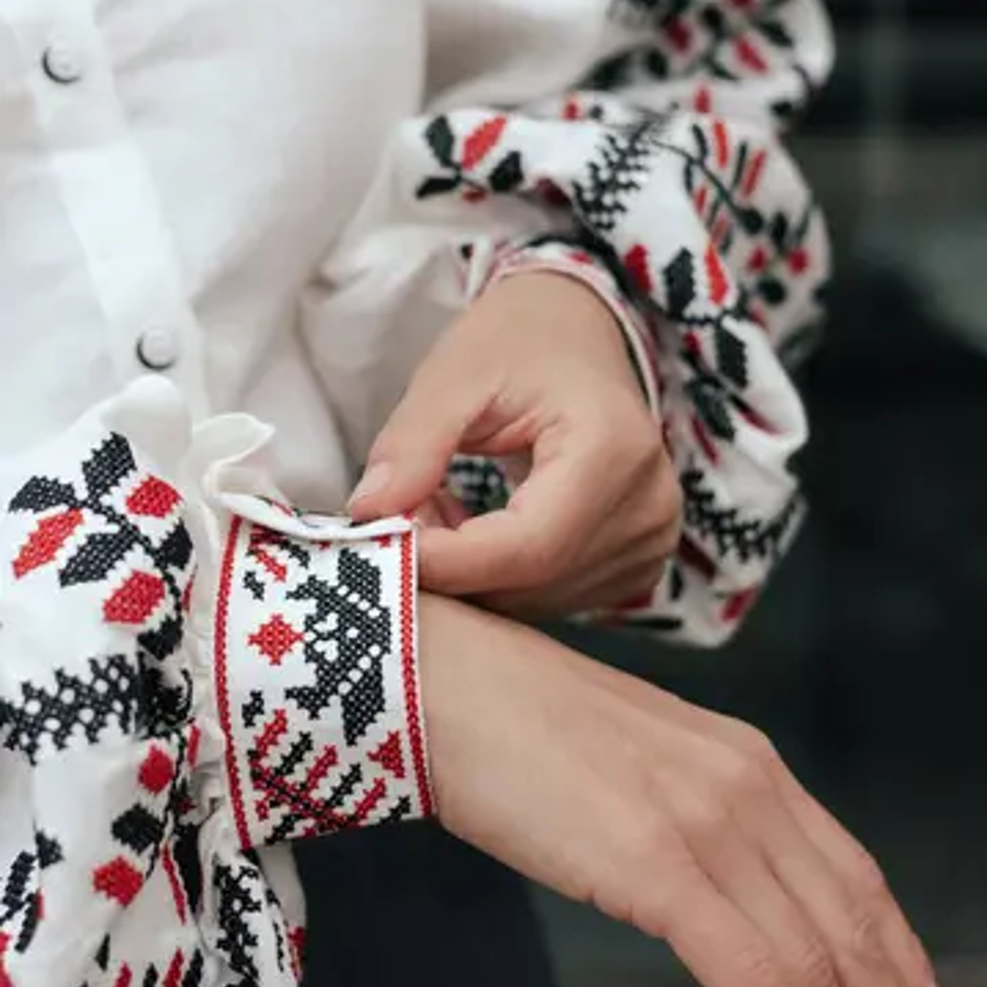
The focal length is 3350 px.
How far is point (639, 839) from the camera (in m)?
0.836
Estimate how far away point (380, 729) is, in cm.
84.2
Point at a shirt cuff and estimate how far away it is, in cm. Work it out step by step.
Position in the image: (320, 674)
Endpoints: (309, 518), (328, 834)
Size in pixels = √((328 - 309)² + (834 - 518)²) = 317 px
True size ≈ 8.0 cm
Depth = focal length · true size / size in pixels = 3350 · 8.0 / 317 = 84.5 cm
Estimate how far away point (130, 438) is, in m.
0.842
